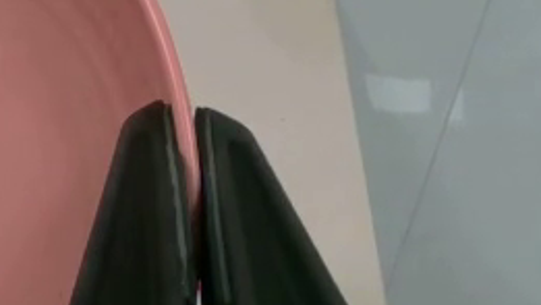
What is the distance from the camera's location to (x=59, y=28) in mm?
152

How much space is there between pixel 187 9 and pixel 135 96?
569 millimetres

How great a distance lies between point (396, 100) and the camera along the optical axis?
82.5 centimetres

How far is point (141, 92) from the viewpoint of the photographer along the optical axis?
0.449 feet

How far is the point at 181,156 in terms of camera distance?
0.11 metres

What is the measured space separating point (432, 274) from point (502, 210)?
0.16 m

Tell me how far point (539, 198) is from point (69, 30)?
883 millimetres

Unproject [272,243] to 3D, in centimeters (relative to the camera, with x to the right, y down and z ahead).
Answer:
(0.0, 1.3, 9.7)

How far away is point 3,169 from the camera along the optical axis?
0.520ft

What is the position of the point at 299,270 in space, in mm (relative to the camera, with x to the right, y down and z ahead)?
(3, 16, 93)

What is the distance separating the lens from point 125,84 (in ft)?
0.46

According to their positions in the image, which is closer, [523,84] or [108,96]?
[108,96]

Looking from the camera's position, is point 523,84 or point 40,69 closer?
point 40,69

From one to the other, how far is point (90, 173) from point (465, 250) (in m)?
0.94

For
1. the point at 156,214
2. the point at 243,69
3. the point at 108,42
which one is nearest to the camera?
the point at 156,214

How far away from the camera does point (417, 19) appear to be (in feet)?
2.45

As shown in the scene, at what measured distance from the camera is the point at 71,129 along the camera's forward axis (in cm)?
15.0

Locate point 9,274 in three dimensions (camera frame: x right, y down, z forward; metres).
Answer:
(-0.062, 0.029, 0.155)

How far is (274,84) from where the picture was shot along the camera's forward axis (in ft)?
2.06

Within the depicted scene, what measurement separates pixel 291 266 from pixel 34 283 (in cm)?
8.3

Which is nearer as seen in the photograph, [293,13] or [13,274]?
[13,274]

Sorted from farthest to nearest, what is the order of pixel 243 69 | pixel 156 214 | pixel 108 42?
pixel 243 69 > pixel 108 42 > pixel 156 214

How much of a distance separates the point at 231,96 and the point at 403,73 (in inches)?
10.43
